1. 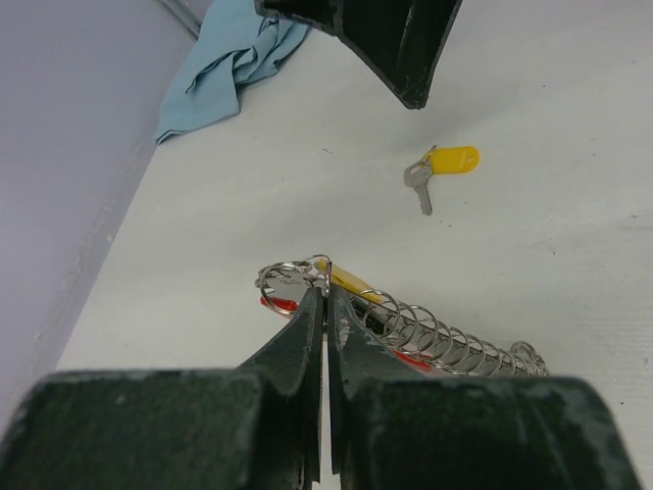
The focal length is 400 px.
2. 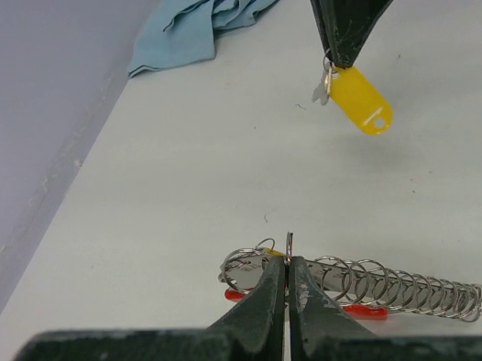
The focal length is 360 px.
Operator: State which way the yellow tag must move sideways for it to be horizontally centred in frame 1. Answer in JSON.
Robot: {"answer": "left"}
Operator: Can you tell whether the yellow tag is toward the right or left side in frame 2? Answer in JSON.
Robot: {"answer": "right"}
